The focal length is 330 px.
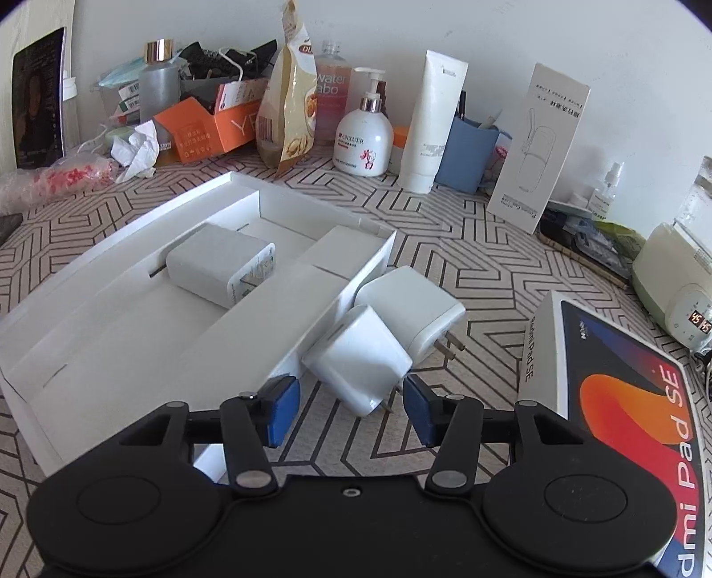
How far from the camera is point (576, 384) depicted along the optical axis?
0.163 metres

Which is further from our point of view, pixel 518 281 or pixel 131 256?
pixel 518 281

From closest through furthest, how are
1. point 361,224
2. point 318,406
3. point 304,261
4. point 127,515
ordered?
point 127,515
point 318,406
point 304,261
point 361,224

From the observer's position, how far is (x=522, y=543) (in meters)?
0.037

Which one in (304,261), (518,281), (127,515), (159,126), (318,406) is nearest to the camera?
(127,515)

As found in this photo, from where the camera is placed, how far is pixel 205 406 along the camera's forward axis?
0.394 feet

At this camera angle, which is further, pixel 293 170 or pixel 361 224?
pixel 293 170

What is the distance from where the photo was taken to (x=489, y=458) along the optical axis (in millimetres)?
168

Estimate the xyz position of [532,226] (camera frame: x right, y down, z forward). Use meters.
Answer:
(0.241, -0.109, 0.382)

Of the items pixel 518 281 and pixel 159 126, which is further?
pixel 159 126

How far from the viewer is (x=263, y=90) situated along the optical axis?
392 mm

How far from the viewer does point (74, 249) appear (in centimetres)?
24.0

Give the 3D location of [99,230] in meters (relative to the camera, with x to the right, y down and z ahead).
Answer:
(-0.262, -0.082, 0.266)

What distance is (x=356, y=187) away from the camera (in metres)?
0.394

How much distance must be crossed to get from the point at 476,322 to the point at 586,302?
0.566 feet

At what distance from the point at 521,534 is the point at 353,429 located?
140mm

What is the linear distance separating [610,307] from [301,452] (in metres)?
0.377

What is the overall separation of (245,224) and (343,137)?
197 millimetres

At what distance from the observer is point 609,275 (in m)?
0.349

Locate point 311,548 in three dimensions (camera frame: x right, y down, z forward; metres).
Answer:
(-0.006, 0.037, 0.041)

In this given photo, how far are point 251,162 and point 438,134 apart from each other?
25.1 centimetres

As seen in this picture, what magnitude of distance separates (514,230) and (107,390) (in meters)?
0.457

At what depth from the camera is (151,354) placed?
0.179 meters
